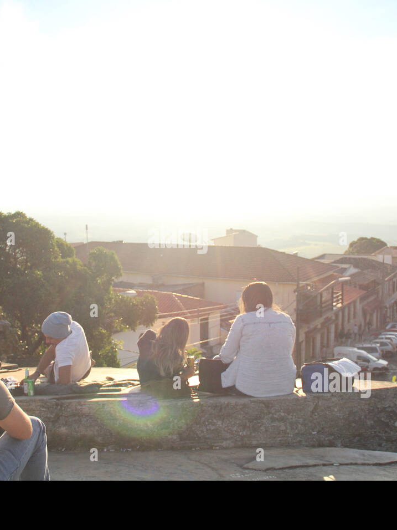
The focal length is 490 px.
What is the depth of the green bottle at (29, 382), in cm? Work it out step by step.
Endpoints: (27, 369), (27, 395)
Actual span ≈ 25.4 cm
Apparent span = 395 - 369 = 26 px
Distance from the camera = focal length · actual span / apparent span = 490 · 25.4 / 26 = 478.7 cm
